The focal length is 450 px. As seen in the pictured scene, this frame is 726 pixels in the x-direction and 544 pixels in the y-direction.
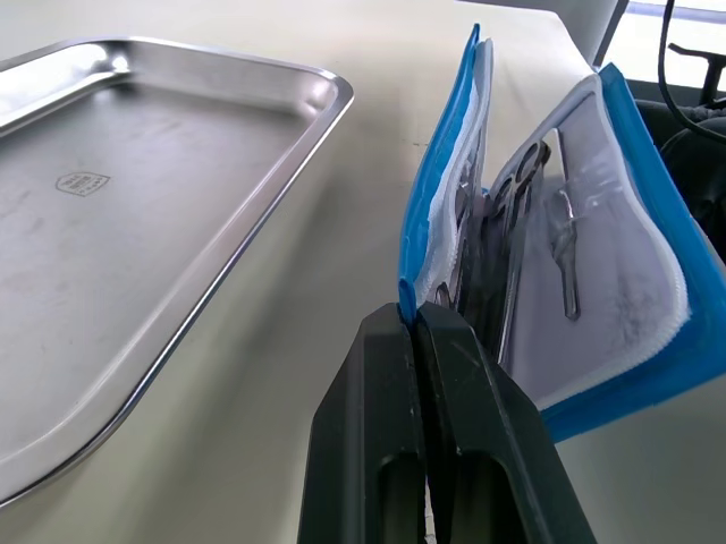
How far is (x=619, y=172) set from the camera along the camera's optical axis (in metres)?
0.124

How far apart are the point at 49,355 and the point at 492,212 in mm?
178

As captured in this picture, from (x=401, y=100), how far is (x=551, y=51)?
0.724 feet

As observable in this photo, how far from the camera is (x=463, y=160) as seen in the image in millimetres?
126

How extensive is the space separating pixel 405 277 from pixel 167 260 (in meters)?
0.142

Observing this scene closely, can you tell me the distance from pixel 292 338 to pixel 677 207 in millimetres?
124

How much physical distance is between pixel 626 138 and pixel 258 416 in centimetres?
14.2

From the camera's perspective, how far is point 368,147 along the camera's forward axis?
0.279 metres

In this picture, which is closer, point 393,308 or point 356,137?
point 393,308

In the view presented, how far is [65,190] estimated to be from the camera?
0.753 ft

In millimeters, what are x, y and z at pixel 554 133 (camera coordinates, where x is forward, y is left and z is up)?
(174, -74, 54)

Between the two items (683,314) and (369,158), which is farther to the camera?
(369,158)

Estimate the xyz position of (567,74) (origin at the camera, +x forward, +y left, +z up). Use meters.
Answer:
(0.404, -0.185, 0.180)

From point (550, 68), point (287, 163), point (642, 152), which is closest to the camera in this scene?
point (642, 152)

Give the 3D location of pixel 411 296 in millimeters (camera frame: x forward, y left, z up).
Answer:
(88, -9, -5)

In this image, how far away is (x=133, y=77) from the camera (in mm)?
327

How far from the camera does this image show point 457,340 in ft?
0.244

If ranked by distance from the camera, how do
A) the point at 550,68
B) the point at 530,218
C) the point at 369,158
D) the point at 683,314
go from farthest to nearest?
the point at 550,68
the point at 369,158
the point at 530,218
the point at 683,314

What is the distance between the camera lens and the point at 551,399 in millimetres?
104

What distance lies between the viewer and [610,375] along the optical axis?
0.090 m

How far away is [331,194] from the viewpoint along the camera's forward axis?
0.236m

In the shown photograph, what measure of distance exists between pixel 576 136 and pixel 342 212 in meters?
0.110
